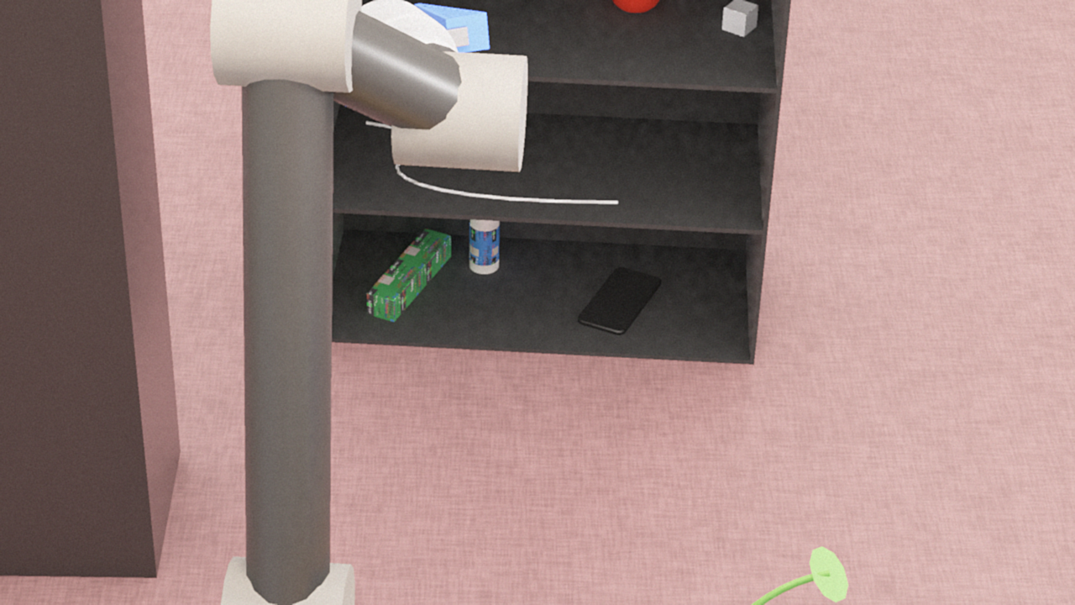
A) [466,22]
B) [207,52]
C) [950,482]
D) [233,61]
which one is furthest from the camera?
[207,52]

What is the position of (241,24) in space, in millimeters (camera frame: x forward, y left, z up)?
(1354, 176, 165)

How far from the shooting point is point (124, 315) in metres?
2.716

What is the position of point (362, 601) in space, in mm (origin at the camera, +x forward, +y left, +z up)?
(2942, 227, -386)

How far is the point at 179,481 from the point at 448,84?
5.880 ft

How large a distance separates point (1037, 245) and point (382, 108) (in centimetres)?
241.1

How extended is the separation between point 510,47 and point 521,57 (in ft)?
5.678

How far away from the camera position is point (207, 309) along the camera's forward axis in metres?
3.453

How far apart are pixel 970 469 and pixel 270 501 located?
1.881 m

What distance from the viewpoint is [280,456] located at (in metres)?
1.470

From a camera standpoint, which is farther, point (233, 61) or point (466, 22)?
point (466, 22)

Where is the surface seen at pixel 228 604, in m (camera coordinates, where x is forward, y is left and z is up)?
(1.513, 0.205, -0.201)

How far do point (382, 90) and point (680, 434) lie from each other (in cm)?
188.3

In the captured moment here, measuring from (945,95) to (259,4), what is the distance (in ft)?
9.289

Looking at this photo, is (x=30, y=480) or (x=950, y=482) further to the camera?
(x=950, y=482)

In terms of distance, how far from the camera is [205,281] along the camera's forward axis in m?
3.514

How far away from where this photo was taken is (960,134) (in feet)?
12.882

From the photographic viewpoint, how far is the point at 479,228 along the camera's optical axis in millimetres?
3489

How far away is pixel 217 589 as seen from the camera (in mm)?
2953

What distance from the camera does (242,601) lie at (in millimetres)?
1514

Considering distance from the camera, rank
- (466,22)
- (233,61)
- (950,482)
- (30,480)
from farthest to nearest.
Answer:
(950,482), (30,480), (466,22), (233,61)

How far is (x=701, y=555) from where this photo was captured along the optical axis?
9.939 ft

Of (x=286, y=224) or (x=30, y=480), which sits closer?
(x=286, y=224)
